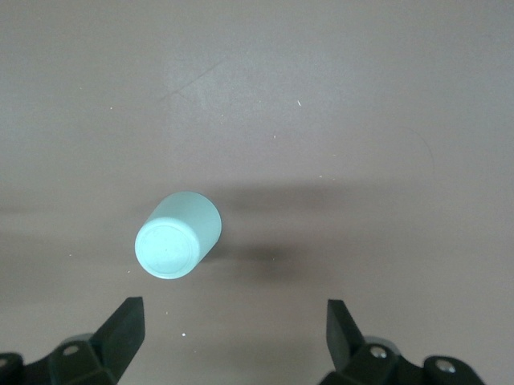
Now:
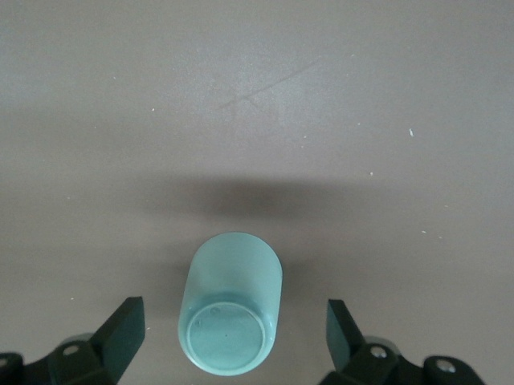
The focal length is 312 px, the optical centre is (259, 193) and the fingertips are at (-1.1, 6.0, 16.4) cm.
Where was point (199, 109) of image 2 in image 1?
[143, 104]
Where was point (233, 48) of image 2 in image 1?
[161, 57]
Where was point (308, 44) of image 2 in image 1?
[215, 47]
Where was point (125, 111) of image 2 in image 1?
[91, 112]
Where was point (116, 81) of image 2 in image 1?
[82, 90]
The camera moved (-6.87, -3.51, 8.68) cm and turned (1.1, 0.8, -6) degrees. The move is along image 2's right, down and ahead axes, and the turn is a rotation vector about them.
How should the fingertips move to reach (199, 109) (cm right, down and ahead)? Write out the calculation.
Match in image 1: (143, 104)
Lens distortion: small
With the camera's turn undone = (143, 104) rotated by (-1.1, -0.8, 6) degrees = (148, 98)
Shift in x = 148 - 199 = -51 px
Pixels from centre = 148 - 259 = -111 px
Depth = (focal length · move right - pixels from centre · move ahead) / shift = (312 · (-6.87) - (-111) · 8.68) / (-51) = (-2143.44 - (-963.48)) / (-51) = -1179.96 / (-51) = 23.1 cm
Right of the camera = (x - centre x) · depth / focal length = (199 - 259) · 23.1 / 312 = -4.4 cm
Down from the camera = (y - centre y) · depth / focal length = (109 - 193) · 23.1 / 312 = -6.2 cm
From the fingertips = (right, down, depth) - fingertips = (-4.4, -6.2, 23.1) - (-1.1, 6.0, 16.4) = (-3.3, -12.2, 6.7) cm
Would the fingertips close on that exact spot? no
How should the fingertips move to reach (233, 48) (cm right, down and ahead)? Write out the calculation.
Match in image 1: (161, 57)
Lens distortion: small
With the camera's turn undone = (161, 57) rotated by (-1.1, -0.8, 6) degrees = (171, 54)
Shift in x = 171 - 233 = -62 px
Pixels from centre = 171 - 259 = -88 px
Depth = (focal length · move right - pixels from centre · move ahead) / shift = (312 · (-6.87) - (-88) · 8.68) / (-62) = (-2143.44 - (-763.84)) / (-62) = -1379.6 / (-62) = 22.3 cm
Right of the camera = (x - centre x) · depth / focal length = (233 - 259) · 22.3 / 312 = -1.9 cm
Down from the camera = (y - centre y) · depth / focal length = (48 - 193) · 22.3 / 312 = -10.4 cm
From the fingertips = (right, down, depth) - fingertips = (-1.9, -10.4, 22.3) - (-1.1, 6.0, 16.4) = (-0.8, -16.4, 5.9) cm
Would the fingertips close on that exact spot? no
